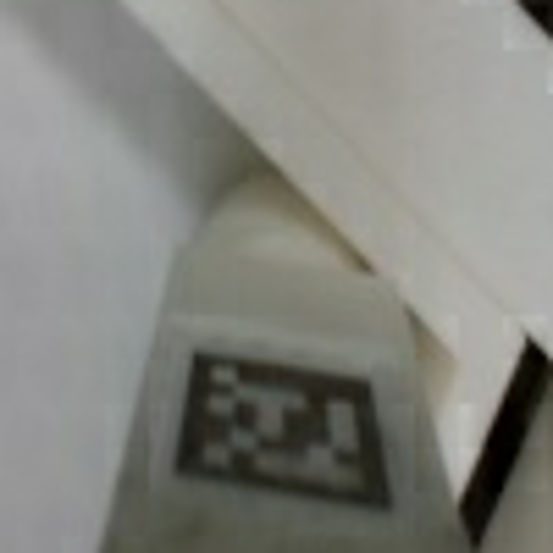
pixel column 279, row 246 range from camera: 12.5 centimeters
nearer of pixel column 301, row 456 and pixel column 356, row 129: Pixel column 301, row 456
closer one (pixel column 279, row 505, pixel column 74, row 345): Pixel column 279, row 505
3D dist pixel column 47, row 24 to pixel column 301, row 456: 7.6 centimeters
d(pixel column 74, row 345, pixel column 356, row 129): 5.8 centimeters
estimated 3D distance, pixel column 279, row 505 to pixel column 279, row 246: 5.1 centimeters
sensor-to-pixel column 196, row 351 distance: 9.8 centimeters
